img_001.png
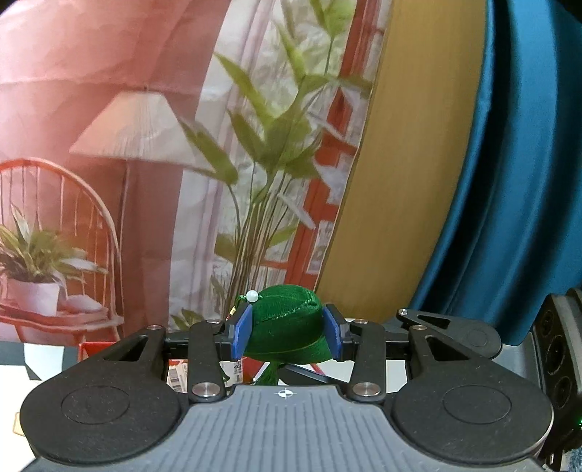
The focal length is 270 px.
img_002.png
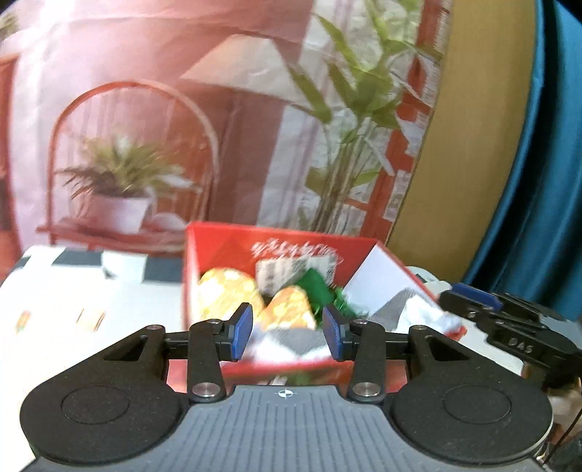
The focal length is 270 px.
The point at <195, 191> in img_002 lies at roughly 53.1cm from the camera.
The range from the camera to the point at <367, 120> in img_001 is 57.3cm.
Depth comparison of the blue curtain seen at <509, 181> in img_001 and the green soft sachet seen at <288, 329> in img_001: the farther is the blue curtain.
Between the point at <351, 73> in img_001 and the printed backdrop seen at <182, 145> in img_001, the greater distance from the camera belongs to the point at <351, 73> in img_001.
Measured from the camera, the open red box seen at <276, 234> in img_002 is 36.4cm away.
